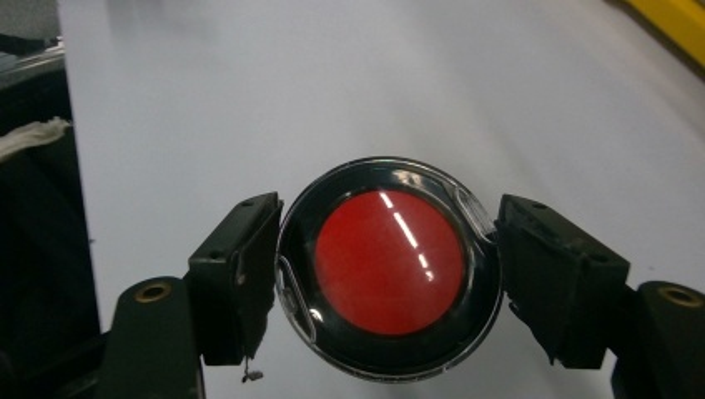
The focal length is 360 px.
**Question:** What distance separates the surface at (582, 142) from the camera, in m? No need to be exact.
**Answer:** It's about 0.20 m away.

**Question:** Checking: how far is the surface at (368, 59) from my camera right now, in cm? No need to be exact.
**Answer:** It's roughly 23 cm from the lens.

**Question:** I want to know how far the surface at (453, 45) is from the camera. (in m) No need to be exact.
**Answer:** It's about 0.23 m away.

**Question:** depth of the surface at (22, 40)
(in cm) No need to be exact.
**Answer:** About 102 cm.

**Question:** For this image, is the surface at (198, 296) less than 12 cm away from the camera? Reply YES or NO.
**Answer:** YES.

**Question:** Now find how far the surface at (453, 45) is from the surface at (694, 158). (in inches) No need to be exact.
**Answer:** ~6 in

